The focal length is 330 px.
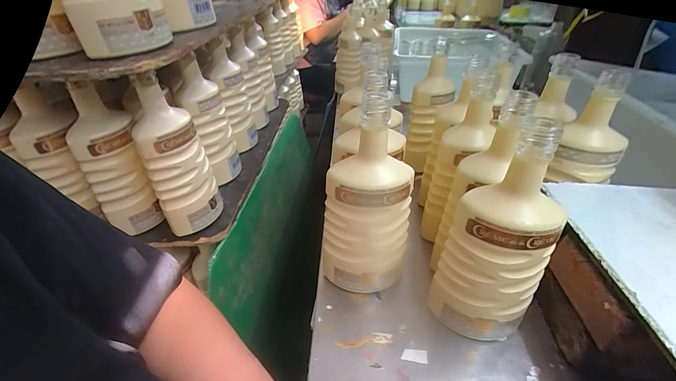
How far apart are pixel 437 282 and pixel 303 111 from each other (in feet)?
3.864

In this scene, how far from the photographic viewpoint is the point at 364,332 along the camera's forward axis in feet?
1.309

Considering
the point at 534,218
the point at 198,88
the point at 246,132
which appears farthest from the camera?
the point at 246,132

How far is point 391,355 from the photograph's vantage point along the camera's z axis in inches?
14.76

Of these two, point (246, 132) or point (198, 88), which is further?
point (246, 132)

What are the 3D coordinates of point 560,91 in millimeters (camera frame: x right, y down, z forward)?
(334, -148, 493)

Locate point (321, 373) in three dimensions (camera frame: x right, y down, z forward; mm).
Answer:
(-18, 200, 360)

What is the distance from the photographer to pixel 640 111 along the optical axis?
0.413m

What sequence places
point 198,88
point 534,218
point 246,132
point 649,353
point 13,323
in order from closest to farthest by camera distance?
point 13,323, point 534,218, point 649,353, point 198,88, point 246,132

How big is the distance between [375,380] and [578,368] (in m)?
0.221

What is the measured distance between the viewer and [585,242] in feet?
1.157

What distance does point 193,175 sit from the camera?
18.94 inches

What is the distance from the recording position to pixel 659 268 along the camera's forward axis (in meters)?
0.319

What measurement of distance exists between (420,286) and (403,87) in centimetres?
62.2

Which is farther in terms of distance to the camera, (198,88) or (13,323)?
(198,88)

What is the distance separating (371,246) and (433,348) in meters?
0.136

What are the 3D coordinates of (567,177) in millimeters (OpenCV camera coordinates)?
(311, -18, 446)

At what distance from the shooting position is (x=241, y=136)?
70.3 cm

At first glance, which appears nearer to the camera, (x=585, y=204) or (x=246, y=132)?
(x=585, y=204)

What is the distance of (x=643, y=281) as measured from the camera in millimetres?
304

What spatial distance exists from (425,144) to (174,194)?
1.464ft

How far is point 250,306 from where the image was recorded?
23.73 inches

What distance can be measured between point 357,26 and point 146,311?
726 millimetres
